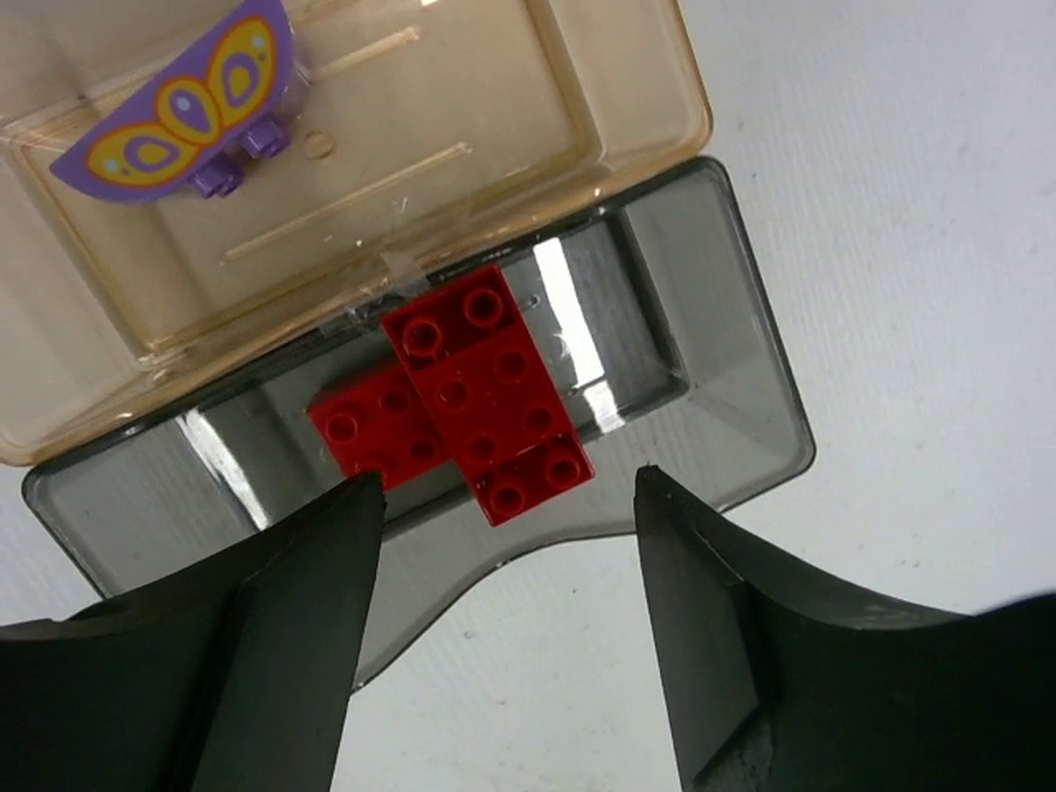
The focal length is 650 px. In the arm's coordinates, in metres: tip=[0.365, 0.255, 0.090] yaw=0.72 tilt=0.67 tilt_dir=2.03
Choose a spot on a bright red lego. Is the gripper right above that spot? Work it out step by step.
Bright red lego: at (372, 421)
Where the gripper would land: (496, 459)
Offset right in the picture: about -0.031 m
Offset up in the picture: about 0.007 m
Picture right, in the arm's axes = (cos(yaw), sin(yaw)) = (cos(0.72), sin(0.72)) = (0.752, 0.659)
Picture up, in the arm's axes = (-sin(yaw), cos(yaw)) = (-0.659, 0.752)
Move = offset right * picture right + offset up * picture up = -0.031 * (0.752, 0.659) + 0.007 * (-0.659, 0.752) = (-0.028, -0.015) m
Target = tip + move = (0.365, 0.255) + (-0.028, -0.015) = (0.337, 0.240) m
Length of the move = sqrt((-0.028)^2 + (-0.015)^2) = 0.032 m
Lined up (within 0.02 m)? 0.032 >= 0.02, so no
